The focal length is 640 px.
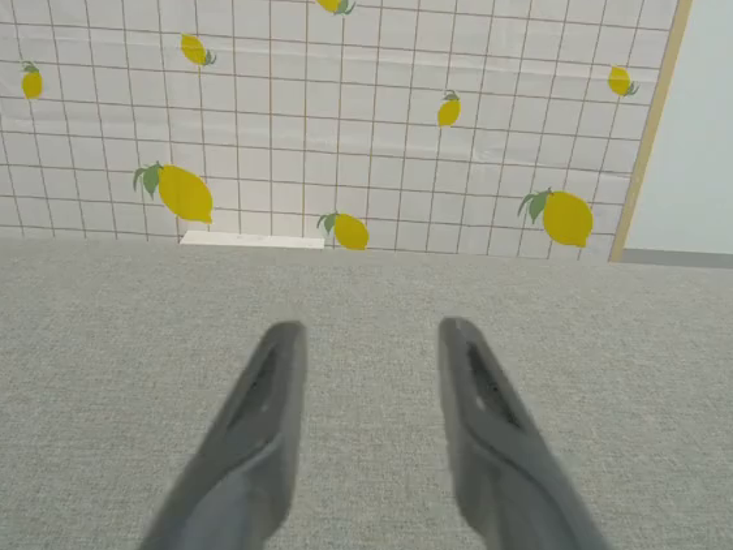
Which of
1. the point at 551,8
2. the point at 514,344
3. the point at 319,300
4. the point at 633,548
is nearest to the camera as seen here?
the point at 633,548

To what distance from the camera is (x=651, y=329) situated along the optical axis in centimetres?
39.3

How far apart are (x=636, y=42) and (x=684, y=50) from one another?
8.74 inches

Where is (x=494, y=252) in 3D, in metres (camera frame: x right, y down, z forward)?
(0.205, -0.038, 1.026)

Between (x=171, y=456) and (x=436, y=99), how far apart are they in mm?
748

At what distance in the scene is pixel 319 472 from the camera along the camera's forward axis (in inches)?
10.60

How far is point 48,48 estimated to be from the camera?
880 millimetres

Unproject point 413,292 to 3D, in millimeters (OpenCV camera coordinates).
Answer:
(31, 11, 417)

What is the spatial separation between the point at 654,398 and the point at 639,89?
71.5 centimetres

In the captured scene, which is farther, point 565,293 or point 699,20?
point 699,20

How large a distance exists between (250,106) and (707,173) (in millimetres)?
813

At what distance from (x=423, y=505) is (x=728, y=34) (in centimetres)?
107.5

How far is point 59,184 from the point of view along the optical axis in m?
0.978

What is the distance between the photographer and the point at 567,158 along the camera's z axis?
0.960 meters

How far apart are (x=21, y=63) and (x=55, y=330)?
2.298ft

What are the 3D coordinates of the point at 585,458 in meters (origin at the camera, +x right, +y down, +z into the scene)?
(0.098, 0.082, 0.284)

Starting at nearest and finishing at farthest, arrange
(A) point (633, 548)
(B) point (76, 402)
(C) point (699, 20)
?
(A) point (633, 548)
(B) point (76, 402)
(C) point (699, 20)

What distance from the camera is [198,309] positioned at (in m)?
0.384

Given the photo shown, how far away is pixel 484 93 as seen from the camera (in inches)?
36.02

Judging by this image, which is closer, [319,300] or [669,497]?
[669,497]

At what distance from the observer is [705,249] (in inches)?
47.97

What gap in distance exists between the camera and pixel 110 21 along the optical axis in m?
0.863

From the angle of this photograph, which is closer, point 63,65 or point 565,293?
point 565,293
